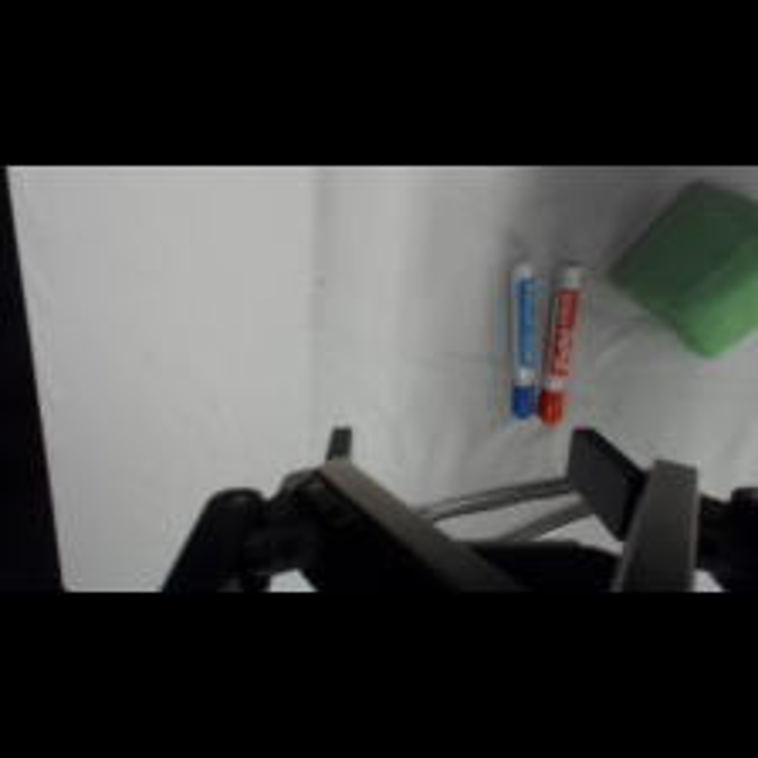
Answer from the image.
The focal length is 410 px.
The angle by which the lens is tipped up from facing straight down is 19 deg.
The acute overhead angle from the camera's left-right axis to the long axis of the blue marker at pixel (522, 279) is 86 deg.
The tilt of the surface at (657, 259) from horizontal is 45 deg.
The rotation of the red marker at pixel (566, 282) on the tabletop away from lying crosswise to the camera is 88 deg.
